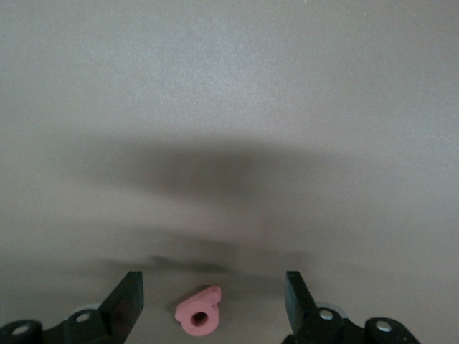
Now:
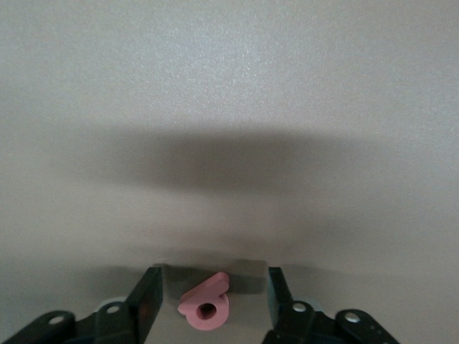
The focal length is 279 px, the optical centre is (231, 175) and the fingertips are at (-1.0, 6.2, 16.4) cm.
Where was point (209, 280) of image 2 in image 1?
[203, 292]
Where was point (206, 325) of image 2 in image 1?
[199, 331]
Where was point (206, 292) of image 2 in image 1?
[199, 302]
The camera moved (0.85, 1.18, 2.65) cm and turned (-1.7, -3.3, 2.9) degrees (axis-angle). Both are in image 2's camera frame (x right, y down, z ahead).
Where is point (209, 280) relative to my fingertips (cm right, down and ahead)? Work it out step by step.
In image 1: (203, 292)
Lens distortion: small
With the camera's turn undone = (203, 292) rotated by (1.7, 3.3, -2.9) degrees = (225, 283)
Shift in x = 225 − 209 = 16 px
Pixels from centre = 225 − 231 = -6 px
Depth = (focal length × move right − pixels from centre × move ahead) / shift = (279 × 0.85 − (-6) × 2.65) / 16 = (237.15 − (-15.9)) / 16 = 253.05 / 16 = 15.8 cm
Right of the camera = (x − centre x) × depth / focal length = (209 − 231) × 15.8 / 279 = -1.2 cm
Down from the camera = (y − centre y) × depth / focal length = (280 − 175) × 15.8 / 279 = 5.9 cm
Offset = (right, down, depth) − fingertips = (-1.2, 5.9, 15.8) − (-1.0, 6.2, 16.4) = (-0.2, -0.3, -0.6) cm
If I closed now, would that point be between the fingertips? yes
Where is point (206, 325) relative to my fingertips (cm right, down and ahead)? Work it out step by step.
In image 1: (199, 331)
Lens distortion: small
With the camera's turn undone = (199, 331) rotated by (1.7, 3.3, -2.9) degrees = (223, 321)
Shift in x = 223 − 206 = 17 px
Pixels from centre = 223 − 231 = -8 px
Depth = (focal length × move right − pixels from centre × move ahead) / shift = (279 × 0.85 − (-8) × 2.65) / 17 = (237.15 − (-21.2)) / 17 = 258.35 / 17 = 15.2 cm
Right of the camera = (x − centre x) × depth / focal length = (206 − 231) × 15.2 / 279 = -1.4 cm
Down from the camera = (y − centre y) × depth / focal length = (325 − 175) × 15.2 / 279 = 8.2 cm
Offset = (right, down, depth) − fingertips = (-1.4, 8.2, 15.2) − (-1.0, 6.2, 16.4) = (-0.4, 2.0, -1.2) cm
If I closed now, would that point be between the fingertips? no
